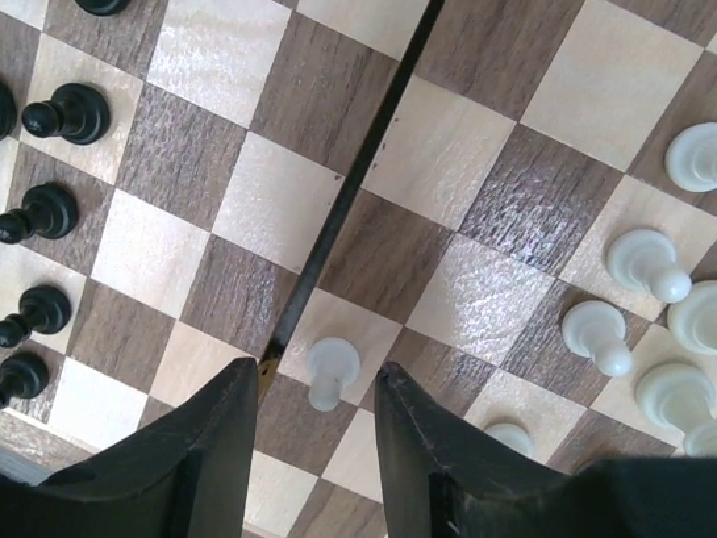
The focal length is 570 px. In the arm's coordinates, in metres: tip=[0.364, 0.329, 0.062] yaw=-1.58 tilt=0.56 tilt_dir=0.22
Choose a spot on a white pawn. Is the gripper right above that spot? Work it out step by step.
White pawn: pixel (712, 163)
Spot straight below the gripper: (320, 346)
Error right in the image ≈ 0.090 m
Error up in the image ≈ 0.055 m
Image right, in the arm's axes = (cos(yaw), sin(yaw)) = (cos(-1.58), sin(-1.58)) = (-0.009, -1.000)
Image up, in the arm's axes = (-sin(yaw), cos(yaw)) = (1.000, -0.009)
Move = error right × image right + error up × image up = 0.090 × (-0.009, -1.000) + 0.055 × (1.000, -0.009) = (0.054, -0.090) m
Goal = tip + move = (0.364, 0.329) + (0.054, -0.090) = (0.418, 0.239) m
Distance to move = √(0.054² + (-0.090)²) = 0.105 m
Lined up (within 0.02 m)? 0.105 ≥ 0.02, so no
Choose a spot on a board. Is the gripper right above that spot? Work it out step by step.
Board: pixel (575, 69)
Spot straight below the gripper: (320, 346)
Error right in the image ≈ 0.060 m
Error up in the image ≈ 0.075 m
Image right, in the arm's axes = (cos(yaw), sin(yaw)) = (cos(-1.58), sin(-1.58)) = (-0.009, -1.000)
Image up, in the arm's axes = (-sin(yaw), cos(yaw)) = (1.000, -0.009)
Move = error right × image right + error up × image up = 0.060 × (-0.009, -1.000) + 0.075 × (1.000, -0.009) = (0.074, -0.061) m
Goal = tip + move = (0.364, 0.329) + (0.074, -0.061) = (0.438, 0.268) m
Distance to move = √(0.074² + (-0.061)²) = 0.096 m
Lined up (within 0.02 m)? 0.096 ≥ 0.02, so no
